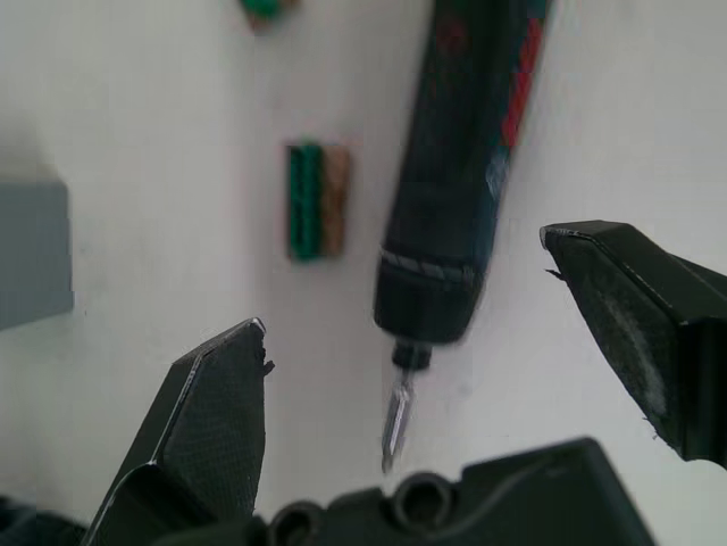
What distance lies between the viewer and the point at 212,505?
0.069m

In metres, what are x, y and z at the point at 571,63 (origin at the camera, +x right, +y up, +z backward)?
(0.069, 0.069, -0.150)

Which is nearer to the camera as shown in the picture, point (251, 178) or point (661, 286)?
point (661, 286)

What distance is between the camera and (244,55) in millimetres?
181

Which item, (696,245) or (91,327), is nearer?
(696,245)

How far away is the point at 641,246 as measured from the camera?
0.252 feet

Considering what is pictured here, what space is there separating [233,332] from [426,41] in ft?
0.359

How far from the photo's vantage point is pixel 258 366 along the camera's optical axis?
0.101 m

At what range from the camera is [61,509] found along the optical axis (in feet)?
0.743

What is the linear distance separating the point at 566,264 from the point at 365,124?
101 mm

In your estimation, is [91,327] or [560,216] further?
[91,327]

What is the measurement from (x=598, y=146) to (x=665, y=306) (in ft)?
0.341

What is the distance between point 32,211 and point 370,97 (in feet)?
0.548

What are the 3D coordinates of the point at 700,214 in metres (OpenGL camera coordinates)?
(0.108, 0.018, -0.143)

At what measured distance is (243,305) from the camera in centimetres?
19.2

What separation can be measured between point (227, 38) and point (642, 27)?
0.151 m

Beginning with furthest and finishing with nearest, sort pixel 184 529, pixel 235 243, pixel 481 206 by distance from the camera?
pixel 235 243 → pixel 481 206 → pixel 184 529

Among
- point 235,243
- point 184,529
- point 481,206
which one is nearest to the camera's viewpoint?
point 184,529

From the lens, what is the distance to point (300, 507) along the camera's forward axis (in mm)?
59

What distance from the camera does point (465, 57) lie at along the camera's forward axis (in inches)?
5.25

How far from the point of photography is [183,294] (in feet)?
0.659

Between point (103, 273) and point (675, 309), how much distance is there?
0.224 meters

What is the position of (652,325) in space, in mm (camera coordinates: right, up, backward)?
(43, -8, -67)
